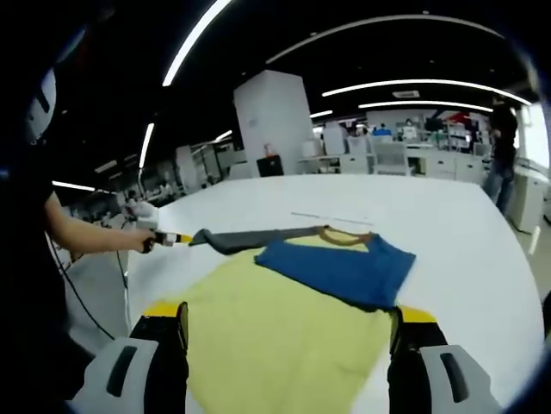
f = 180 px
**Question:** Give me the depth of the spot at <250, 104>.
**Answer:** 2.870 m

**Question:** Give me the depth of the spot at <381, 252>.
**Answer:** 0.317 m

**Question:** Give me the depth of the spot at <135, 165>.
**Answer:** 3.915 m

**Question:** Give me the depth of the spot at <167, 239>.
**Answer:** 0.432 m

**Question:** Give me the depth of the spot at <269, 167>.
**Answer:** 2.915 m

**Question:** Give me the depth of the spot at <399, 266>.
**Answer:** 0.267 m

